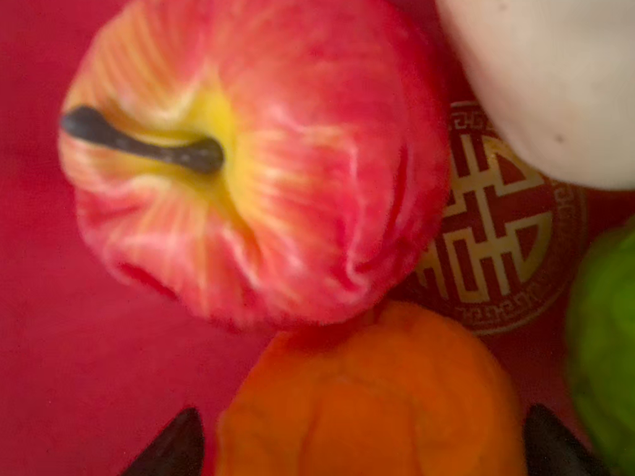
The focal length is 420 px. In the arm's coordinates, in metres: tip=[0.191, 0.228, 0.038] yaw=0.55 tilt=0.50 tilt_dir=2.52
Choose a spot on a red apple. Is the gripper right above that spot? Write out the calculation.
Red apple: pixel (255, 154)
Where the gripper would land: (367, 429)
Gap right in the picture ≈ -0.007 m
Gap up in the picture ≈ 0.056 m
Picture right, in the arm's axes = (cos(yaw), sin(yaw)) = (cos(0.55), sin(0.55)) = (0.853, 0.523)
Picture up, in the arm's axes = (-sin(yaw), cos(yaw)) = (-0.523, 0.853)
Move = gap right × picture right + gap up × picture up = -0.007 × (0.853, 0.523) + 0.056 × (-0.523, 0.853) = (-0.035, 0.044) m
New position = tip + move = (0.191, 0.228) + (-0.035, 0.044) = (0.156, 0.272) m
Length of the move = √((-0.035)² + 0.044²) = 0.056 m
Lined up (within 0.02 m)? 0.056 ≥ 0.02, so no
